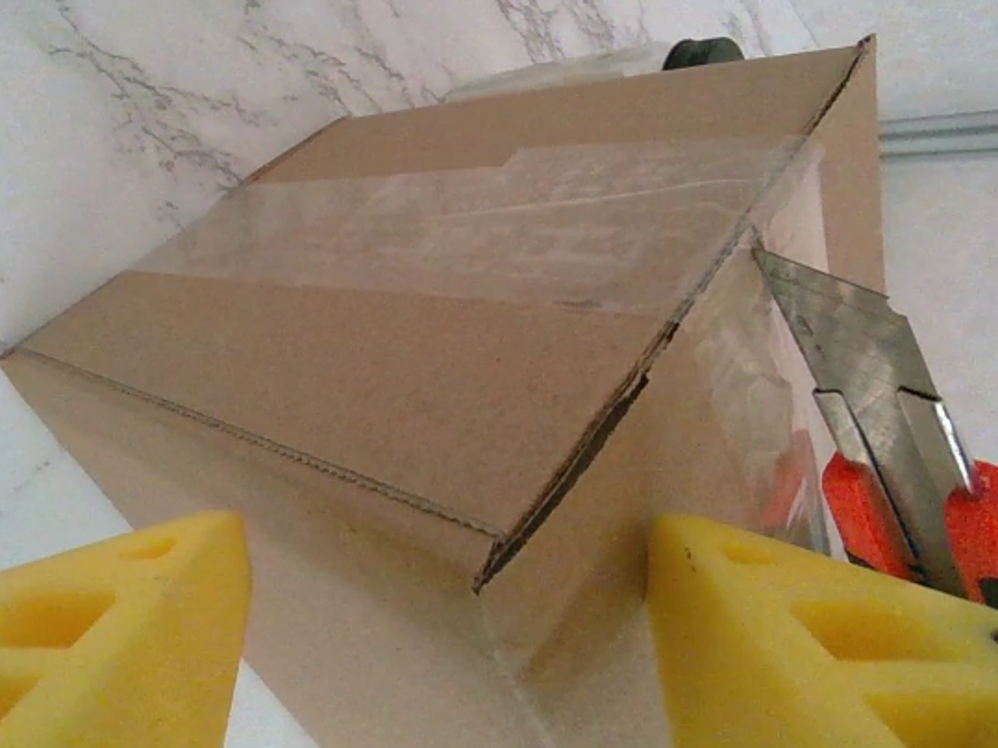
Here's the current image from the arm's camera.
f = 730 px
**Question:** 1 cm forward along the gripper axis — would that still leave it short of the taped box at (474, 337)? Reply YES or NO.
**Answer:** YES

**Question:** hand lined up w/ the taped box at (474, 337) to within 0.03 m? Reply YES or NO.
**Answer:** YES

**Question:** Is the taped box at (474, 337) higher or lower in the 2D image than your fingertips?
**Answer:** higher

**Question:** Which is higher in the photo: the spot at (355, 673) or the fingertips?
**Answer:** the fingertips

